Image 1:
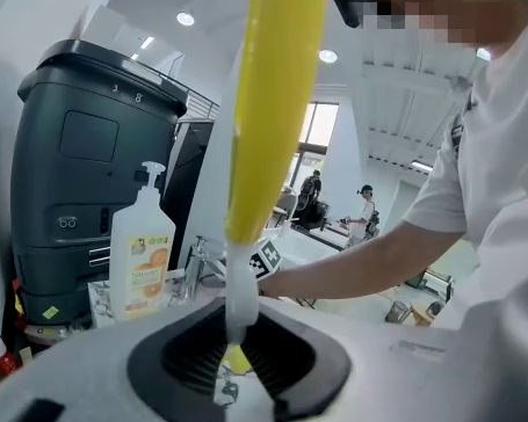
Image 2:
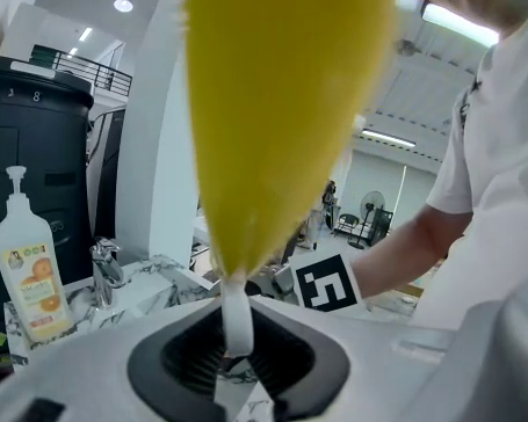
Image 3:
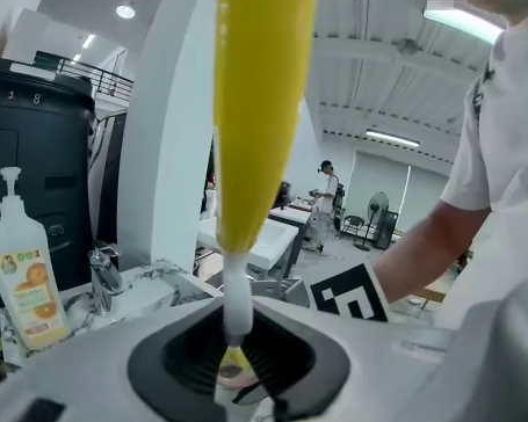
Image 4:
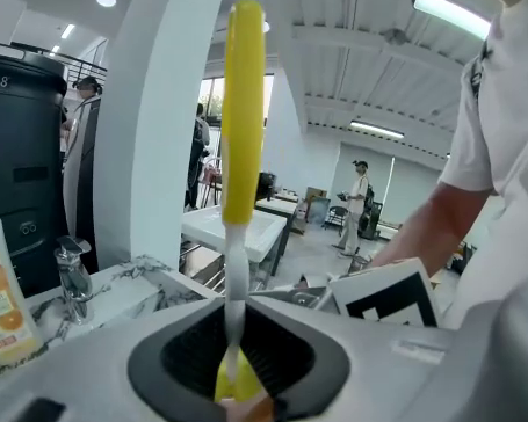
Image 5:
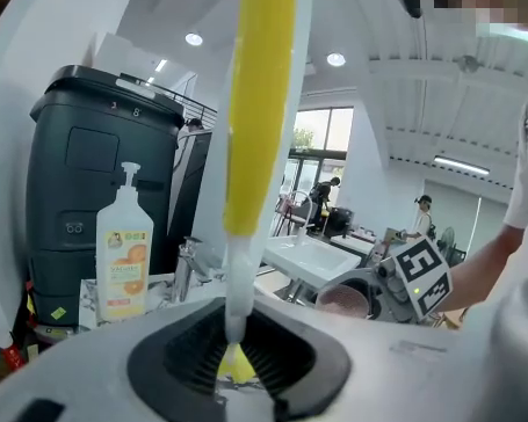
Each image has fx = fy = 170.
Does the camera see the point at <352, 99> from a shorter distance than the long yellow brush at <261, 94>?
Nope
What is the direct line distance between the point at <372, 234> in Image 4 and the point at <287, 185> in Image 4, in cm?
261 cm
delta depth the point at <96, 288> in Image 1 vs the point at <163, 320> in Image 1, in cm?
17 cm
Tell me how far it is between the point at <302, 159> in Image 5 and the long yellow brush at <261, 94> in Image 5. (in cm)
592 cm
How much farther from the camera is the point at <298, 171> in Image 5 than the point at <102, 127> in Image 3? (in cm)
495 cm
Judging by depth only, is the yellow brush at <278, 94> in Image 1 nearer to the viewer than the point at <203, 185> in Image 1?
Yep
